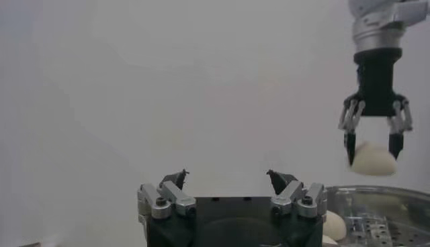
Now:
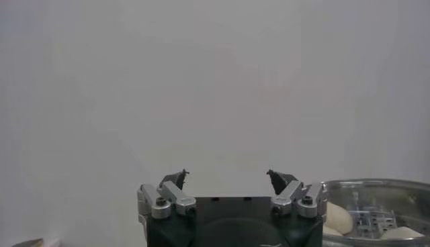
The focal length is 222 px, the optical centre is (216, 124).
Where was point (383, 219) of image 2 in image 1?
[376, 226]
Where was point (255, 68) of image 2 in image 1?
[253, 74]
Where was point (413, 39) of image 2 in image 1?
[407, 48]
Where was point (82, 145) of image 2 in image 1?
[80, 149]
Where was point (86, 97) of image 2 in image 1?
[85, 102]
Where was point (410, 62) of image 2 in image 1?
[404, 70]
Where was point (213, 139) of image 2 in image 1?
[211, 144]
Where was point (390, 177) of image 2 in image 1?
[385, 183]
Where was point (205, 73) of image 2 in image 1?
[203, 79]
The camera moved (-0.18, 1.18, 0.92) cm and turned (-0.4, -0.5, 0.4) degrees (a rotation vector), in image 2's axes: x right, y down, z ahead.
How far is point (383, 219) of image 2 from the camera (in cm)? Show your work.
Same point in image 1: (376, 226)
Lens distortion: small
Without the rotation = (376, 226) rotated by (0.4, 0.5, -0.4) degrees = (379, 224)
Disparity in y = 224 - 219 = 5 px, too small to triangulate
Estimated depth ≈ 45.0 cm
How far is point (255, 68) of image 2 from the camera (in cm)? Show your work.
Same point in image 1: (253, 74)
Lens distortion: small
Without the rotation = (253, 74) rotated by (0.4, 0.5, -0.4) degrees = (255, 72)
Disparity in y = 72 - 68 = 4 px, too small to triangulate
Estimated depth ≈ 65.6 cm
